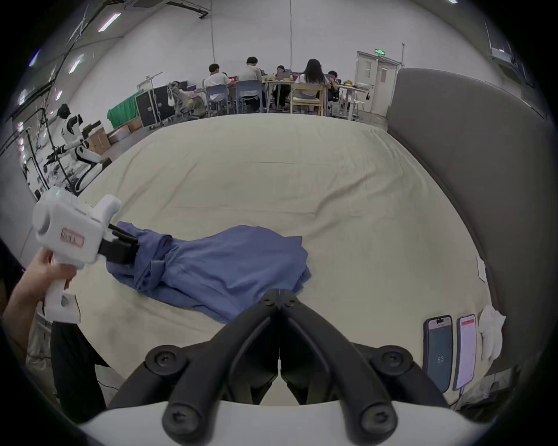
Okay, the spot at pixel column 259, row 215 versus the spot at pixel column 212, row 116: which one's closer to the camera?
The spot at pixel column 259, row 215.
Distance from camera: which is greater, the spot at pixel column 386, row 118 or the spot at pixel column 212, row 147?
The spot at pixel column 386, row 118.
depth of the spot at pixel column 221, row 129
32.4 inches.
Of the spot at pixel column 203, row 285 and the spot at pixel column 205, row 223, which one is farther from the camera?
The spot at pixel column 205, row 223.
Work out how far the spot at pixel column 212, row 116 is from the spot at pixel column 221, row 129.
136.7 inches.
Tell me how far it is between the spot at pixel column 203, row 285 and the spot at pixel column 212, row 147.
24.2 inches.
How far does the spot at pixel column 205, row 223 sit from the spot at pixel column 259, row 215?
4.7 inches.
